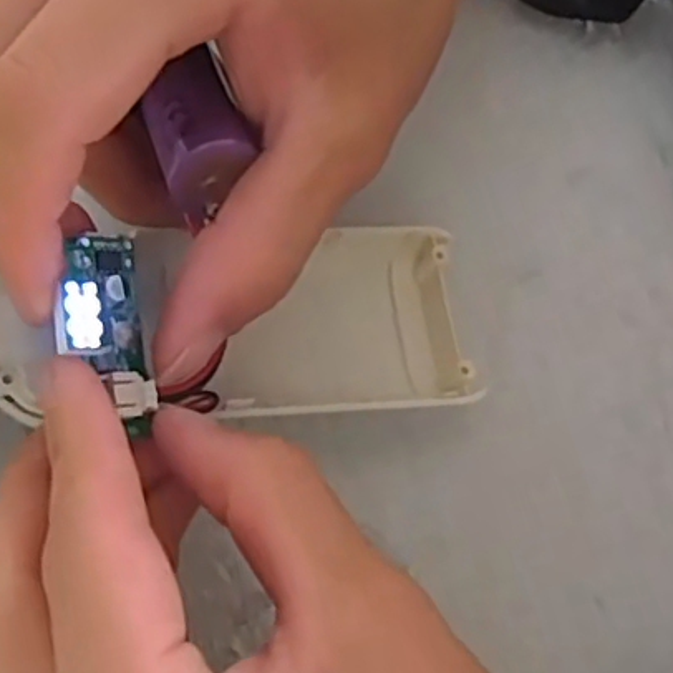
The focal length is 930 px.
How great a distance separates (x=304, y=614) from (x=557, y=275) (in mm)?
127

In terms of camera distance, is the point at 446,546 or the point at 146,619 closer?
the point at 146,619

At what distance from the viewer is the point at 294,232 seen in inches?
6.55

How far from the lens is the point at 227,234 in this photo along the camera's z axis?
0.538ft

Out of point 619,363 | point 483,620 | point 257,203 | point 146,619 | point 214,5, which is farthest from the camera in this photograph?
point 619,363

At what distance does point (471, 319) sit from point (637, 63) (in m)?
0.09

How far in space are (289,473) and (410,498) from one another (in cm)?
6.7

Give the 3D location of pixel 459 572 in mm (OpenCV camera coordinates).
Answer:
(27, 52, 208)

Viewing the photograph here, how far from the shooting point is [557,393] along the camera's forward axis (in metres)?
0.22

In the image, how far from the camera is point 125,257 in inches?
6.83

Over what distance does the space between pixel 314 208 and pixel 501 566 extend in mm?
94

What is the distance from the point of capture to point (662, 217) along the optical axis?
24.1 centimetres

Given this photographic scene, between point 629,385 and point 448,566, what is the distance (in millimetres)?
61

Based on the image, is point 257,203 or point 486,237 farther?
point 486,237

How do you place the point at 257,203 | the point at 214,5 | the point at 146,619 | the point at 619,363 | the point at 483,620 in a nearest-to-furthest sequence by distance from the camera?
1. the point at 146,619
2. the point at 214,5
3. the point at 257,203
4. the point at 483,620
5. the point at 619,363

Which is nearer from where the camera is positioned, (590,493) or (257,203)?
(257,203)

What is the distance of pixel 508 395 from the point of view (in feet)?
0.73

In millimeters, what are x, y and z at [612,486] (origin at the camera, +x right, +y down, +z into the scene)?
(61, 34, 218)

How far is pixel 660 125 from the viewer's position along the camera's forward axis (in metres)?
0.25

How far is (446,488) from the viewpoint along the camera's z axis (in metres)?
0.21

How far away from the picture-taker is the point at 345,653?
130 millimetres

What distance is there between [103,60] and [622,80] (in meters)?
0.17

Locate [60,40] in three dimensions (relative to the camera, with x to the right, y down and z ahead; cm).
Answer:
(-4.1, -4.4, 13.4)
